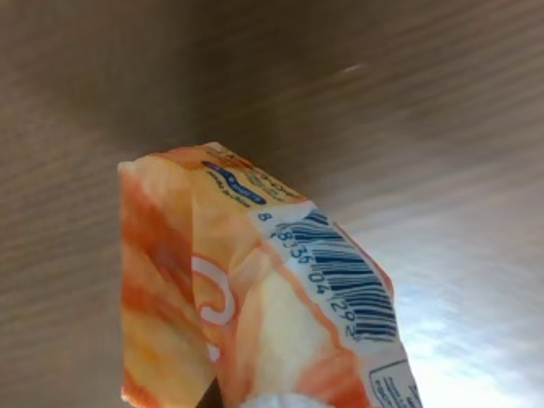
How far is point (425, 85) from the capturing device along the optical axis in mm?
149

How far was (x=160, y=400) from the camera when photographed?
0.368 ft

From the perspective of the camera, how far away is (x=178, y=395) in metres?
0.109

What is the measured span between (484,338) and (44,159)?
0.483ft

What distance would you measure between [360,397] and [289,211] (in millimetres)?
33

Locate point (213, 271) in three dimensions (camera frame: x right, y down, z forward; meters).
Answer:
(-0.009, 0.011, 0.083)

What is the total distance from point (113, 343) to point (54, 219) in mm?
45

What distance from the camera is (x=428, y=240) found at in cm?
15.8

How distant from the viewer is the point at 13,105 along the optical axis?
163 millimetres

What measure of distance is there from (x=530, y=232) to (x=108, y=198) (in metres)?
0.128

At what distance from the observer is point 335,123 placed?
154 millimetres

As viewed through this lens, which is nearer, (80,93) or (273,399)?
(273,399)

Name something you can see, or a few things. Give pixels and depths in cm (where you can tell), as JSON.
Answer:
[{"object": "orange packet", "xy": [273, 323], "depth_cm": 7.0}, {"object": "barcode", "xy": [343, 279]}]

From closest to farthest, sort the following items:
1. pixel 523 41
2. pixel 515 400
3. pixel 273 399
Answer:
pixel 273 399 → pixel 523 41 → pixel 515 400

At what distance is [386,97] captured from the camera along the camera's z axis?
15.1 cm

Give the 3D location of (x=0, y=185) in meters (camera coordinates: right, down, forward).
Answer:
(-0.085, -0.006, 0.168)

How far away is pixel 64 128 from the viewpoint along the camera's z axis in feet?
0.533

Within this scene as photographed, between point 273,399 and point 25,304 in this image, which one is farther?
point 25,304
